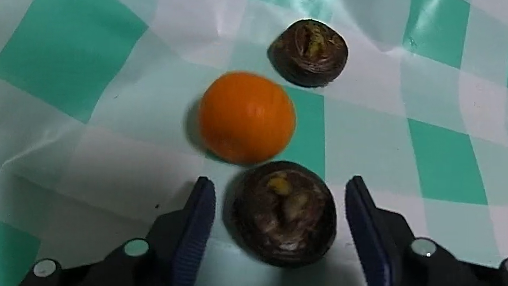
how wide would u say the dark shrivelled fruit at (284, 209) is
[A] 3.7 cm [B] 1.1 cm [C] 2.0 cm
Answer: [A]
